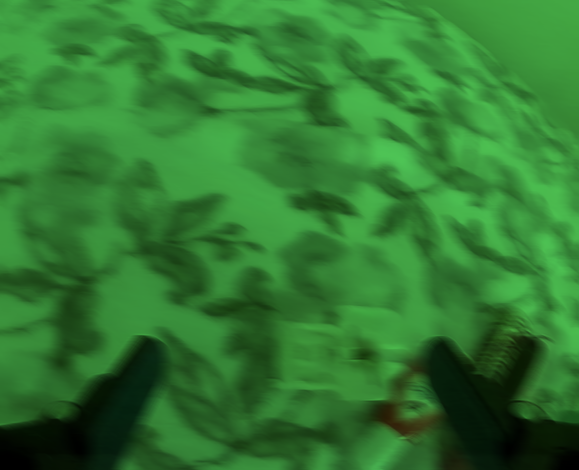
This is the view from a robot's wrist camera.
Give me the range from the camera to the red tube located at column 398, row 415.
about 0.14m

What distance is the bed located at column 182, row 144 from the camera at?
about 0.17m

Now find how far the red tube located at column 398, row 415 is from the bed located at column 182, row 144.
about 0.18m

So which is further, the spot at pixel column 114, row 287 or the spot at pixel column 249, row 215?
the spot at pixel column 249, row 215

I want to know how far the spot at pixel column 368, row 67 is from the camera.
about 0.24m

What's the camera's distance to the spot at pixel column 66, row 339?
about 0.13m

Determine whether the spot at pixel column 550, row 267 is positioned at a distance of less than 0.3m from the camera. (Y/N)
Y

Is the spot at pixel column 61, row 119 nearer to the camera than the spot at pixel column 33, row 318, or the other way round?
the spot at pixel column 33, row 318

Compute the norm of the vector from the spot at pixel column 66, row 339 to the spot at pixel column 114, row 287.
about 0.04m

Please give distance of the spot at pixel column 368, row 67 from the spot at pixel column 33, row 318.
about 0.27m

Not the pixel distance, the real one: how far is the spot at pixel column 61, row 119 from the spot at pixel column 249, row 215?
about 0.13m

